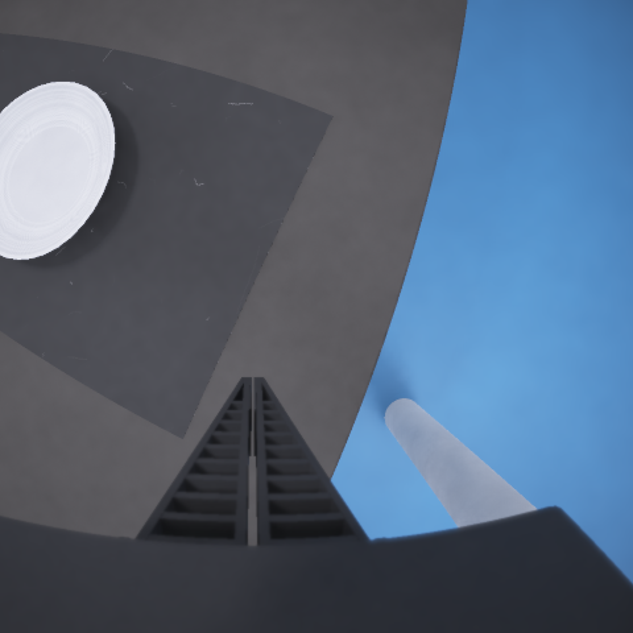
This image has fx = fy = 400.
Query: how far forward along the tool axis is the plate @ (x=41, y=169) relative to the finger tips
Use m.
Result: Still 0.159 metres.
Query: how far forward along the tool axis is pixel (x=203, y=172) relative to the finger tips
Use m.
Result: Still 0.147 metres.
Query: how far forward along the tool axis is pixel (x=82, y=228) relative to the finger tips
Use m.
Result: Still 0.150 metres.
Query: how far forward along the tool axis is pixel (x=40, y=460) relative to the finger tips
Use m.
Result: Still 0.122 metres.
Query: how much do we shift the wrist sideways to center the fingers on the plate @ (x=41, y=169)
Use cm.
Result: My estimate is 16.9 centimetres to the left.
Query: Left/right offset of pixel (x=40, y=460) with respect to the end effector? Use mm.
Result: 179 millimetres to the left or so.
